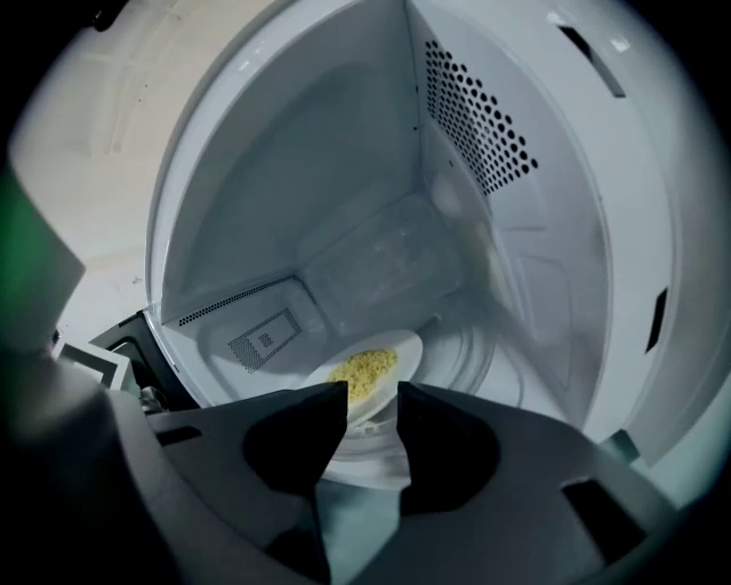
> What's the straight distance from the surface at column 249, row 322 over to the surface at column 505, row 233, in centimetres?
31.0 centimetres
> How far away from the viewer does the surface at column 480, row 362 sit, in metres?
0.117 metres
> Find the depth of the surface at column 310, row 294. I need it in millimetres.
351 millimetres
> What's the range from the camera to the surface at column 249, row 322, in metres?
0.236 metres
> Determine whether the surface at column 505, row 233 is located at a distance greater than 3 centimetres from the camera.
yes
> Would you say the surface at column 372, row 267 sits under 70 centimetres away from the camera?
yes
